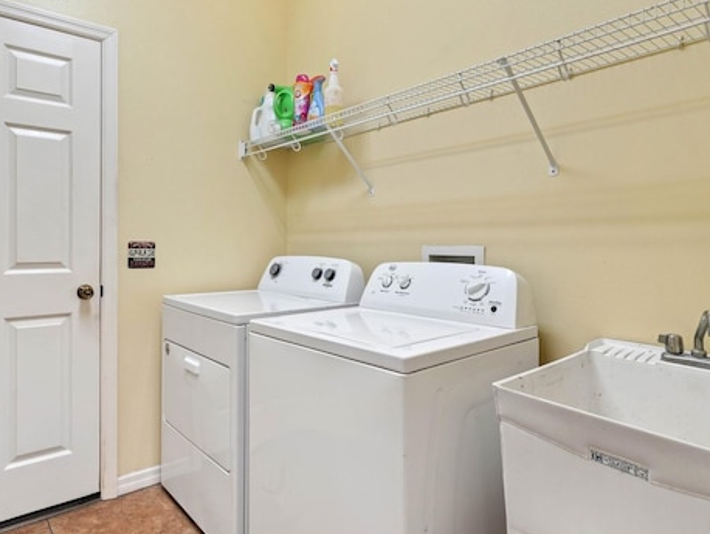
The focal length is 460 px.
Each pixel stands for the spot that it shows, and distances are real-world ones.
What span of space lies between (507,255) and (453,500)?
0.80m

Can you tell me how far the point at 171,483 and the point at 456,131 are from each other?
1.87 metres

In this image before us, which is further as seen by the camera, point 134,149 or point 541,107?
point 134,149

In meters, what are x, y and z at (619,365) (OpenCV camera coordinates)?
(0.68, 0.25, 1.25)

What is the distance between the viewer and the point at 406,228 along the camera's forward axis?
6.26 feet

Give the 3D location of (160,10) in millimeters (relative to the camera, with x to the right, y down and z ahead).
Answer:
(-901, -1189, 2018)

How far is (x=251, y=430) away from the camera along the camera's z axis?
144 cm

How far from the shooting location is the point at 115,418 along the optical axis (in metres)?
1.97

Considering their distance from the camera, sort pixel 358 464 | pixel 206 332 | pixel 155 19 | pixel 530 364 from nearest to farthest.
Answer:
1. pixel 358 464
2. pixel 530 364
3. pixel 206 332
4. pixel 155 19

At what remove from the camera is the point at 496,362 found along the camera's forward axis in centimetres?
128

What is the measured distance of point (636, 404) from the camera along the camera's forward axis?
4.00 feet

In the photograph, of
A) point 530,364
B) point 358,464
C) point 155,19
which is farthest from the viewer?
point 155,19

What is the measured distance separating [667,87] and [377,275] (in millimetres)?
1051

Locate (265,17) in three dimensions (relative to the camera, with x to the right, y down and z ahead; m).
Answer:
(-0.48, -1.35, 2.39)

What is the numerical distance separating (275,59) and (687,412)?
2309mm

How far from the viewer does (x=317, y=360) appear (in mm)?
1208

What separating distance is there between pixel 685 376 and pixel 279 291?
60.5 inches

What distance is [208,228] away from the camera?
2.22m

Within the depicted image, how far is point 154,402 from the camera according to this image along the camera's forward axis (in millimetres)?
2088

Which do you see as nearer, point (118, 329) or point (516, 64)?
point (516, 64)

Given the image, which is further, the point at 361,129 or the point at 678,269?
the point at 361,129

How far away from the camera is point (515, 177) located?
5.14ft

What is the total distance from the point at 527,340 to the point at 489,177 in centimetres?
58
